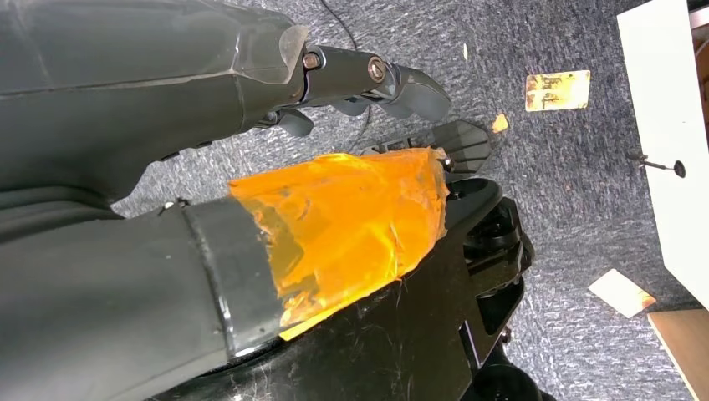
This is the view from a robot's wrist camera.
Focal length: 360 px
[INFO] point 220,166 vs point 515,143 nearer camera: Point 515,143.
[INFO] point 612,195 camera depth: 59.3 cm.
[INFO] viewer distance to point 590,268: 64.4 cm.
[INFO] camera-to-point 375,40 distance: 63.5 cm.
